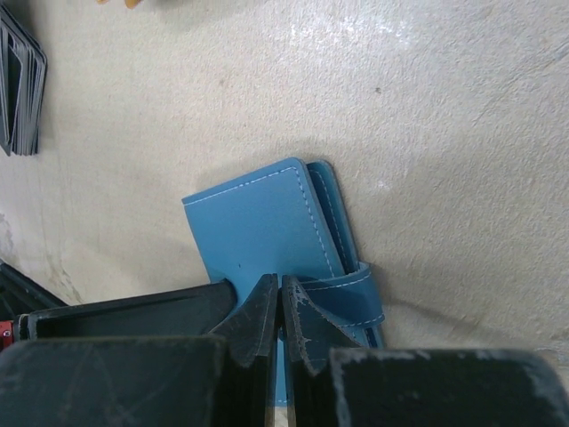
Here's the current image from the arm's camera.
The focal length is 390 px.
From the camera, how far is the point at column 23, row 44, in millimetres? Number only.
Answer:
223
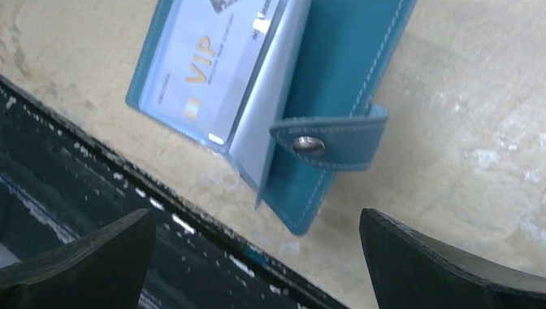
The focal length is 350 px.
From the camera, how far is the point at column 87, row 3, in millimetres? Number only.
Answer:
231
